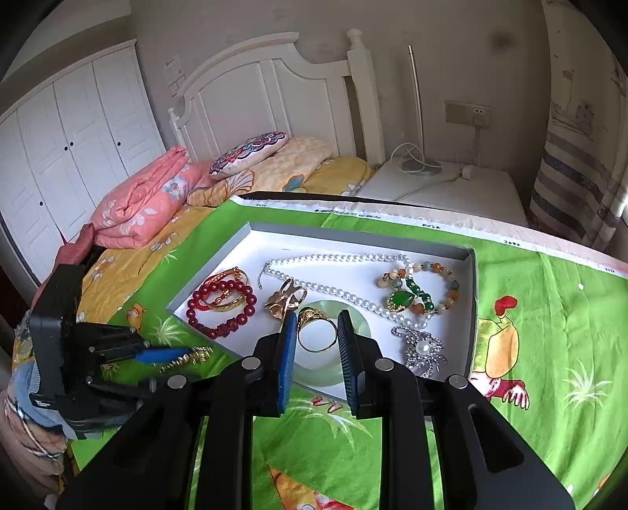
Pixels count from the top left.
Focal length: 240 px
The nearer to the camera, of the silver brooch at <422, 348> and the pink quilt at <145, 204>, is the silver brooch.
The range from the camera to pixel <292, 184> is 830 mm.
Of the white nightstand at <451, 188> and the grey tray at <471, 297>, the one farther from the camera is the white nightstand.
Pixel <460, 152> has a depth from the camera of 735 mm.
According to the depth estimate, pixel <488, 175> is 655 mm from the camera.
